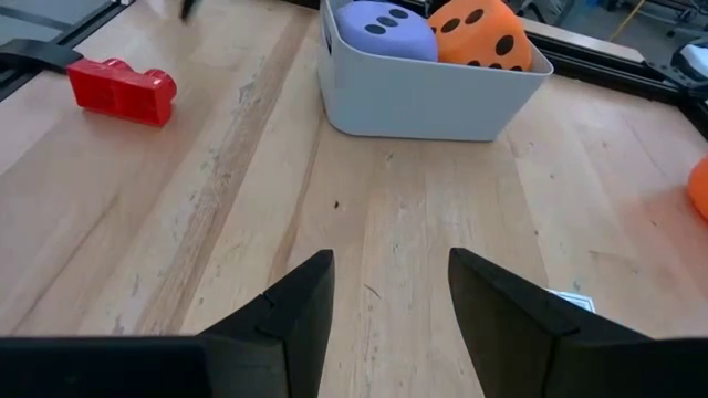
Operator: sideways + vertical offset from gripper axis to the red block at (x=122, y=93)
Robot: It's 7.1 in to the left and 1.5 in up.
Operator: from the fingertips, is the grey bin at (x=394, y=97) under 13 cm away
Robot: no
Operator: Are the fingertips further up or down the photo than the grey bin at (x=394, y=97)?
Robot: The fingertips are further down in the photo.
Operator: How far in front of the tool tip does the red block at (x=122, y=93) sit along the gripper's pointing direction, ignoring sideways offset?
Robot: 6.8 in from the fingertips.
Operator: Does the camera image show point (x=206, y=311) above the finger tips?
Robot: No.
